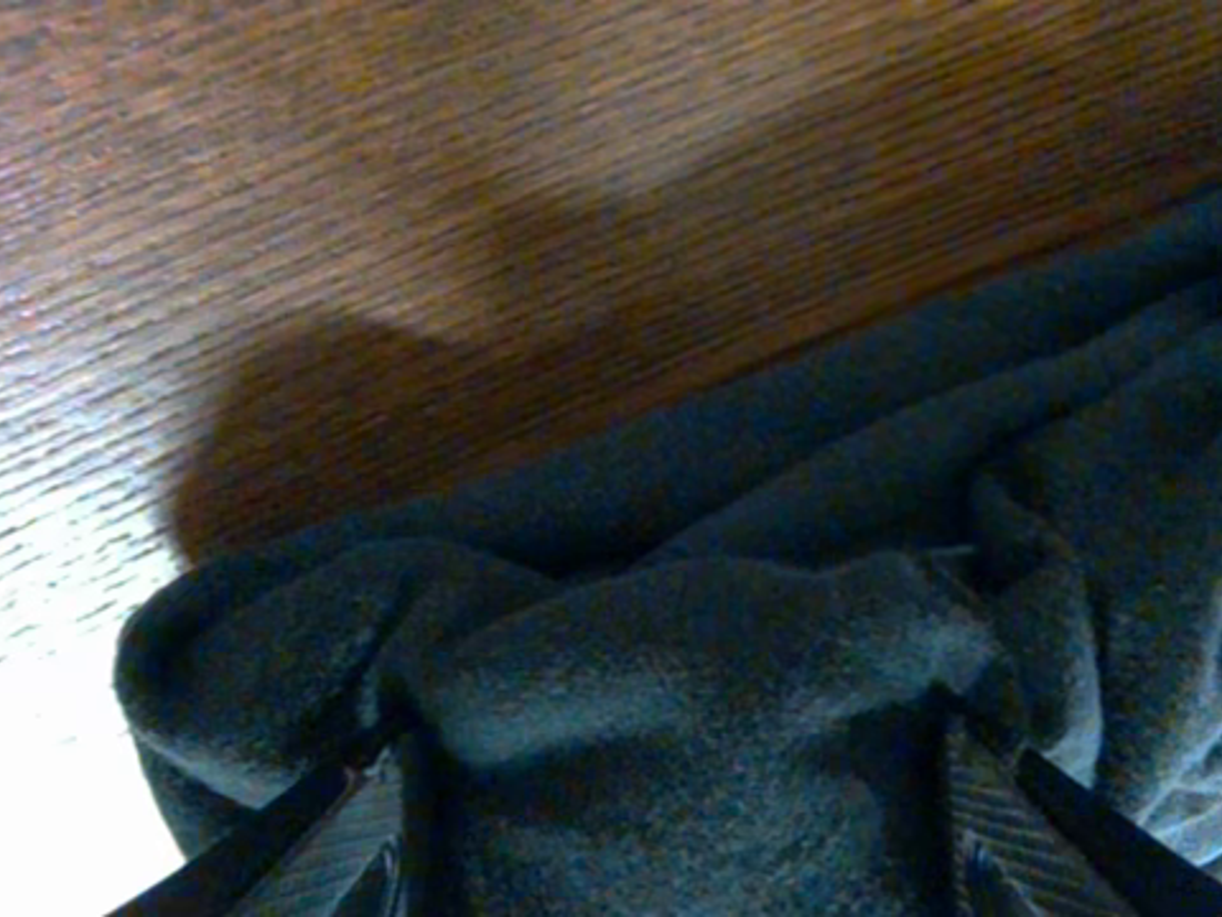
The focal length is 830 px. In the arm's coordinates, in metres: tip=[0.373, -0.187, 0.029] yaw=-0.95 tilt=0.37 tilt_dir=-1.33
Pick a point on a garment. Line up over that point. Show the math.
Garment: pixel (688, 689)
Where the gripper would land: (683, 752)
Error right in the picture: about -0.001 m
Error up in the picture: about 0.016 m
Picture right, in the arm's axes = (cos(yaw), sin(yaw)) = (cos(-0.95), sin(-0.95)) = (0.582, -0.813)
Picture up, in the arm's axes = (-sin(yaw), cos(yaw)) = (0.813, 0.582)
Move = error right * picture right + error up * picture up = -0.001 * (0.582, -0.813) + 0.016 * (0.813, 0.582) = (0.012, 0.010) m
New position = tip + move = (0.373, -0.187) + (0.012, 0.010) = (0.385, -0.177) m
Distance to move = sqrt(0.012^2 + 0.010^2) = 0.016 m
Lined up before the move (within 0.02 m)? 0.016 < 0.02, so yes
